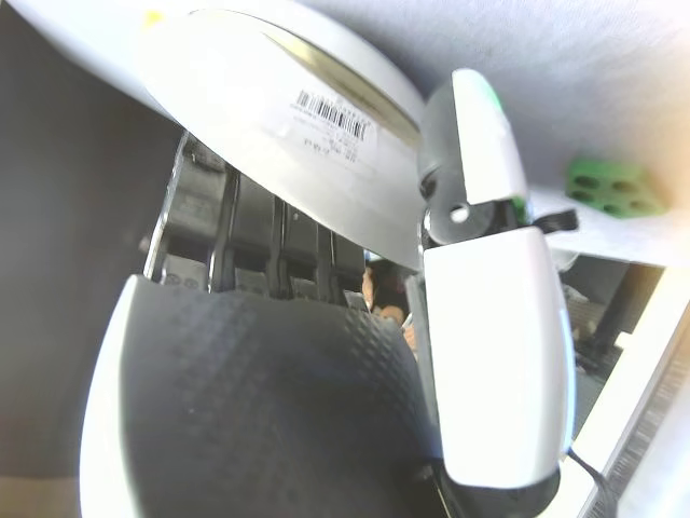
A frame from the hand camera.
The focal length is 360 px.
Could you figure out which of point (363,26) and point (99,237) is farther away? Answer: point (99,237)
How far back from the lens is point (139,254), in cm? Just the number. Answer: 81.3
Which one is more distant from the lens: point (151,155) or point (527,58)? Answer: point (151,155)
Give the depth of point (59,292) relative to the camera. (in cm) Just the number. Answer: 73.3
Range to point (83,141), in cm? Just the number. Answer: 66.6
